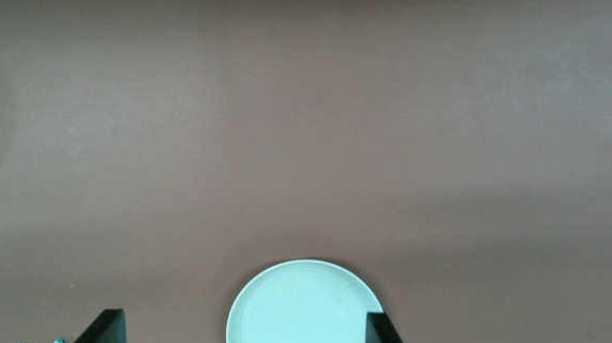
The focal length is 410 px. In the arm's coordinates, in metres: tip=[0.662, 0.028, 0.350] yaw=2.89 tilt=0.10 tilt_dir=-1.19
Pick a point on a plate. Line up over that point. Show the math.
Plate: at (296, 323)
Spot straight below the gripper: (282, 210)
Error right in the picture ≈ 0.015 m
Error up in the picture ≈ -0.144 m
Picture right, in the arm's axes = (cos(yaw), sin(yaw)) = (cos(2.89), sin(2.89)) = (-0.969, 0.249)
Picture up, in the arm's axes = (-sin(yaw), cos(yaw)) = (-0.249, -0.969)
Move = error right × picture right + error up × picture up = 0.015 × (-0.969, 0.249) + (-0.144) × (-0.249, -0.969) = (0.021, 0.143) m
Goal = tip + move = (0.662, 0.028) + (0.021, 0.143) = (0.683, 0.171) m
Length of the move = √(0.021² + 0.143²) = 0.145 m
Lined up before the move (within 0.02 m)? 0.145 ≥ 0.02, so no
